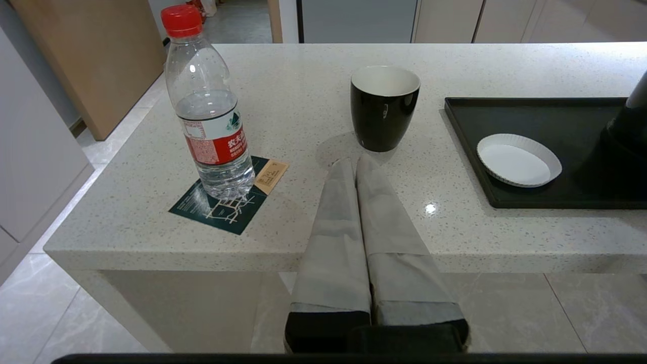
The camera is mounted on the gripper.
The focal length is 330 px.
Suppose something hits the bottle @ [203, 97] on the side opposite the mug. Does the bottle @ [203, 97] move right or left in the image? Return JSON.
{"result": "right"}
For the mug to have a smaller x coordinate than the bottle @ [203, 97], which way must the x-axis increase across the image: right or left? Return JSON.
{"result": "left"}
If the camera may only move in a straight line, which of the mug or the bottle @ [203, 97] is the longer trip to bump? Return JSON.
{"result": "the mug"}
Of the mug and the bottle @ [203, 97], is the bottle @ [203, 97] the one that isn't nearer the camera? Return JSON.
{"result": "no"}
If you guide a person facing the camera toward the tray @ [596, 183] by clock directions, with 12 straight ahead, is it closer to 3 o'clock or 9 o'clock? Return JSON.
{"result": "9 o'clock"}
